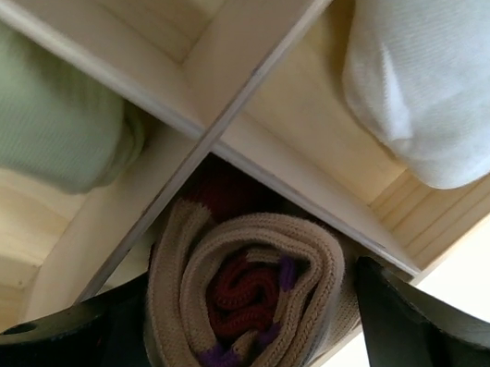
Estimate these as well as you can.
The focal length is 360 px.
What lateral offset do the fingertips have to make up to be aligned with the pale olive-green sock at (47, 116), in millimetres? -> left by 45 mm
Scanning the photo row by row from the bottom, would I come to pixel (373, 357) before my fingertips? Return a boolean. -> true
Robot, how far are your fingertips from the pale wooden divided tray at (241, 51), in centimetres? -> 8.6 cm
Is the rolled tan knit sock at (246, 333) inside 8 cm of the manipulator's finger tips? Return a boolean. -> true
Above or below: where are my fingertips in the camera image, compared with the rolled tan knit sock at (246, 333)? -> above
